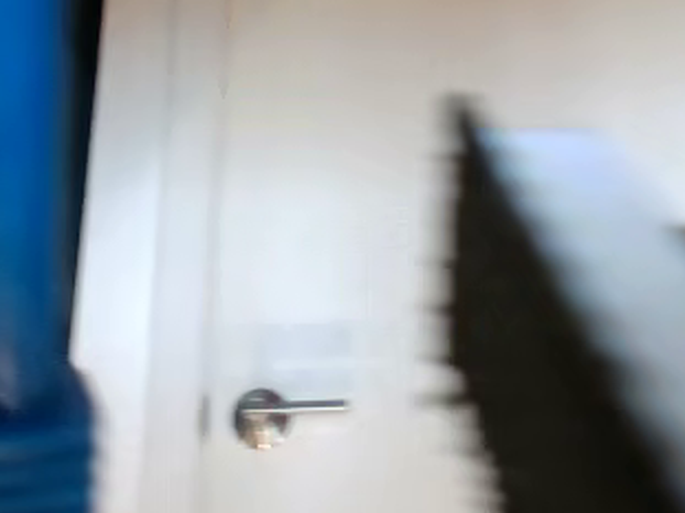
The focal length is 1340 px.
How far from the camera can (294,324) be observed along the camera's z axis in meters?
1.551

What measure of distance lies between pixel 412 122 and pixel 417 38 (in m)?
0.117

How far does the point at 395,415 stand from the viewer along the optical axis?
4.957ft

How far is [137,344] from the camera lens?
1.543m

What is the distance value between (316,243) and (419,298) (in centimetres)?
13.7

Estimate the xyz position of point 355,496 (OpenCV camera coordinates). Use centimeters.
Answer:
(1.3, 25.8, 148.1)

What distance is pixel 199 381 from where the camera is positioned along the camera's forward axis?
153.0 cm

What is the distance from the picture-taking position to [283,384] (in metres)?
1.525

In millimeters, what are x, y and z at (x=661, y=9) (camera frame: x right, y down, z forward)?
(388, -303, 1672)

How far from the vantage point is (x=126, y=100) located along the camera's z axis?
1.663 m

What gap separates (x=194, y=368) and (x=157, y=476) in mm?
128

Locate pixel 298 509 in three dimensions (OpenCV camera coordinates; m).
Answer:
(-0.049, 0.272, 1.475)

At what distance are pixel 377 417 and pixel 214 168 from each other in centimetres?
36.1

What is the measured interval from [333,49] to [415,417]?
478mm

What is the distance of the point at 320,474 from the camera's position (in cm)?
148.9

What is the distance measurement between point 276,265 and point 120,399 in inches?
9.38

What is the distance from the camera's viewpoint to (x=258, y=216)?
62.98 inches

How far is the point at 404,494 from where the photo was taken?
148.2 centimetres
